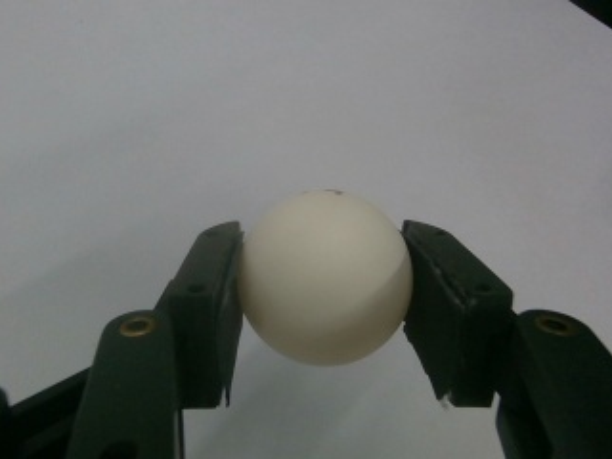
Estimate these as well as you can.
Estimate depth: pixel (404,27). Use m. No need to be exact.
0.30
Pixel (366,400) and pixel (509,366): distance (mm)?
100
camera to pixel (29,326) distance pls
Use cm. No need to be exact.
13
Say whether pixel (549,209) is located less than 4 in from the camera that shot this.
No.
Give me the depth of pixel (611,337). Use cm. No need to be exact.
20
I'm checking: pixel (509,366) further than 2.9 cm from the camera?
Yes.
